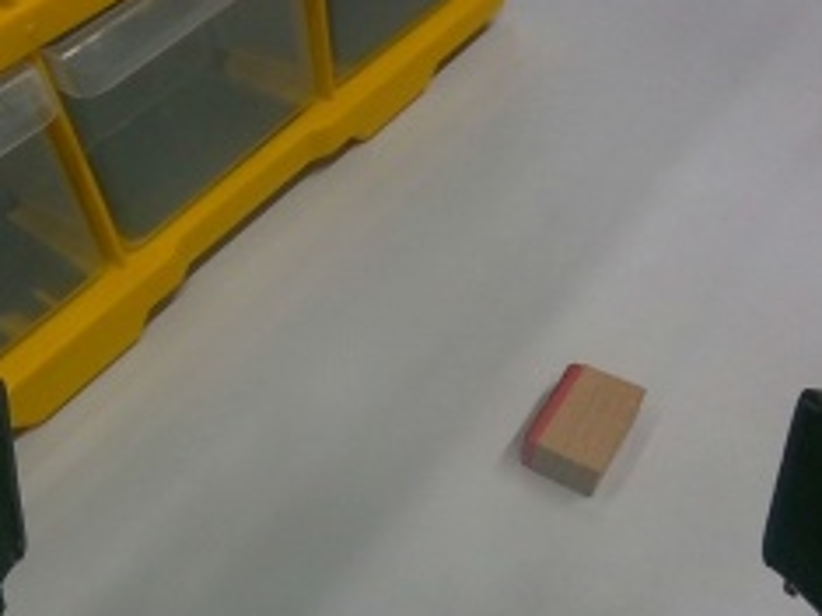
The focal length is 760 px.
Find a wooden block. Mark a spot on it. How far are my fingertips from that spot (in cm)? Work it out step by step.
Where the fingertips would meet: pixel (386, 435), depth: about 11.4 cm
Wooden block: pixel (582, 425), depth: about 22.8 cm
Forward = object depth - fingertip depth = 22.8 - 11.4 = 11.4 cm
Right of the fingertips: about 6.9 cm
Down from the fingertips: about 0.4 cm
Straight-line distance = sqrt(forward^2 + right^2 + down^2) = sqrt(11.4^2 + 6.9^2 + 0.4^2) = 13.3 cm
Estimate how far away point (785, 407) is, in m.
0.241
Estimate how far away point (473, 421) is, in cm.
25.0
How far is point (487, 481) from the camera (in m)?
0.236
